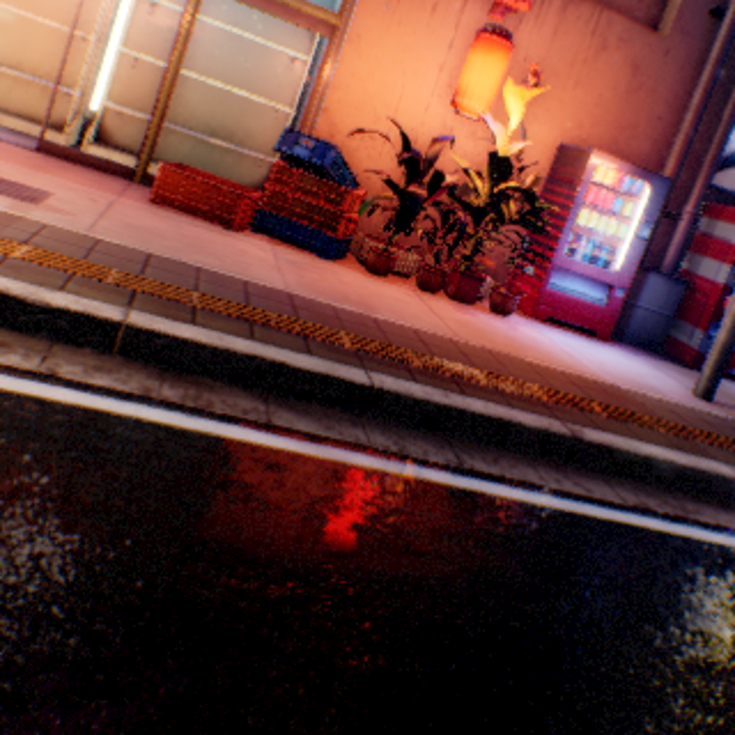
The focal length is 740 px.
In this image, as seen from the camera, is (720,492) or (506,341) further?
(506,341)

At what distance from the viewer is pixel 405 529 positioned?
129 inches

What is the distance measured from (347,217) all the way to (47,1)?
4.88 meters

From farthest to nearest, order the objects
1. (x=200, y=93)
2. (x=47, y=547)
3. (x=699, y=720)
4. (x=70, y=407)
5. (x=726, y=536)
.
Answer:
(x=200, y=93) > (x=726, y=536) > (x=70, y=407) > (x=699, y=720) > (x=47, y=547)

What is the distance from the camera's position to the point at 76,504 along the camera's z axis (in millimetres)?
2682

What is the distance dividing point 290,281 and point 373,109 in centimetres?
308

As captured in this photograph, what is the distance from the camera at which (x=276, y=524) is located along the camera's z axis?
9.76ft

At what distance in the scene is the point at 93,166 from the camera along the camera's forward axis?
7942mm

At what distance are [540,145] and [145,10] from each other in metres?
5.26

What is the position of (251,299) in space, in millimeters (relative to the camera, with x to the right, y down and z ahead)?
(-782, -498, 5092)

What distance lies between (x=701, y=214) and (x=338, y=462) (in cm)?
770

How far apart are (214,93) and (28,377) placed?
7.05 metres

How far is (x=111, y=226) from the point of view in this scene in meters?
5.74

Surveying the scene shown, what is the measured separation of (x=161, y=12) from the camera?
8.95 metres

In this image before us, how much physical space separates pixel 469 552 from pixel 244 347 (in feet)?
5.39

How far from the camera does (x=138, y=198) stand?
23.7ft

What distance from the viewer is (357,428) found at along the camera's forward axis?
411 cm

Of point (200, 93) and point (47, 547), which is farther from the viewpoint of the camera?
point (200, 93)

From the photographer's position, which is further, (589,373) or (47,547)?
(589,373)

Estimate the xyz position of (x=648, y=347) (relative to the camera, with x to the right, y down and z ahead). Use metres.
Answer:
(3.68, -0.30, 9.40)

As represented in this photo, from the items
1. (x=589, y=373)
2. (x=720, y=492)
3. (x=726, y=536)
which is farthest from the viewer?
(x=589, y=373)

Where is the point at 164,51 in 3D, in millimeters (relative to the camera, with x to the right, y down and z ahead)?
(-2602, -4087, 9122)

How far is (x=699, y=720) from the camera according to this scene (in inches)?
107
